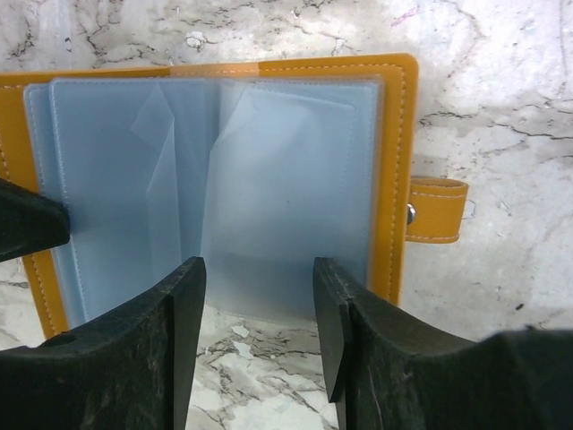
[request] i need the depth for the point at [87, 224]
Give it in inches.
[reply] About 5.3 in
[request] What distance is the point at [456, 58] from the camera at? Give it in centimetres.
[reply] About 14.3 cm
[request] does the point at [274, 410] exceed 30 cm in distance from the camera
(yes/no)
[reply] No
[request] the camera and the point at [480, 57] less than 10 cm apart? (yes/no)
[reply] No
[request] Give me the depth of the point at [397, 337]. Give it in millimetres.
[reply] About 75 mm
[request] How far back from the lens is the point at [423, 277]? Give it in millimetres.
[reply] About 167 mm
